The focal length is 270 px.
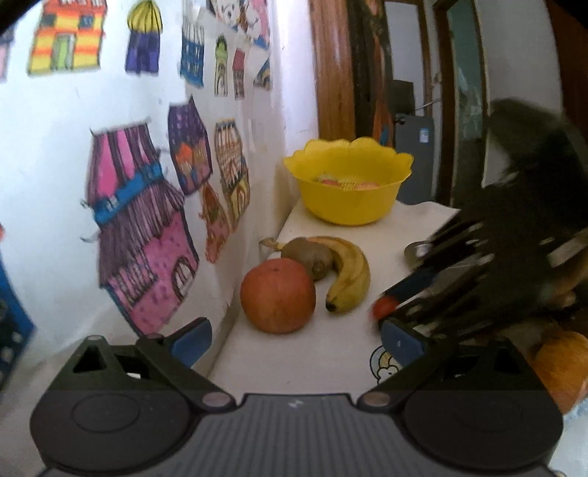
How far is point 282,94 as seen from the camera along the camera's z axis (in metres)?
0.47

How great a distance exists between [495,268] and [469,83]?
2504 millimetres

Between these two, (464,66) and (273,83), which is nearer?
(273,83)

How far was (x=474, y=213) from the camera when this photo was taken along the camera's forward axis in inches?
6.96

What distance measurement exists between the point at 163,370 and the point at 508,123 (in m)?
0.19

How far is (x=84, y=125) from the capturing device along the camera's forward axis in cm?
7.9

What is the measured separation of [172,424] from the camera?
0.05m

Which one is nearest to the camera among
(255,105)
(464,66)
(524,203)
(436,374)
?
(436,374)

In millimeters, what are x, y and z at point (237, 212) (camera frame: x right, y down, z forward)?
(-58, -39, 257)

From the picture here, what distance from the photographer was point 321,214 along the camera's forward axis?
0.44 m

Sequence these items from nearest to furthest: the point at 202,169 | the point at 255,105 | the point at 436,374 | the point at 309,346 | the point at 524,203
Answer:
1. the point at 436,374
2. the point at 524,203
3. the point at 202,169
4. the point at 309,346
5. the point at 255,105

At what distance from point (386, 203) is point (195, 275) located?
1.082 ft

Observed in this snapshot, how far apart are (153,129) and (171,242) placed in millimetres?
68

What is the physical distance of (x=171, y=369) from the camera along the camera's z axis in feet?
0.24

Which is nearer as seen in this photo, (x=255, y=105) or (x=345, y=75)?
(x=255, y=105)

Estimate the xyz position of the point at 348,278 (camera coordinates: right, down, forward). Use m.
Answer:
(0.051, 0.025, 0.264)

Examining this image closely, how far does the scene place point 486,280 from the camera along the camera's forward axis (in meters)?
0.13

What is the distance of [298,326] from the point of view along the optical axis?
0.23m

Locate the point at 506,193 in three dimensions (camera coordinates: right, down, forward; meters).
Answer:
(0.148, -0.043, 0.147)

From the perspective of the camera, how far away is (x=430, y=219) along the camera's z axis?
455 millimetres

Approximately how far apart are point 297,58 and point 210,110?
37.6 cm

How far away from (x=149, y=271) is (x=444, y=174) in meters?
2.57

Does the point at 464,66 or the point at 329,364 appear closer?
the point at 329,364
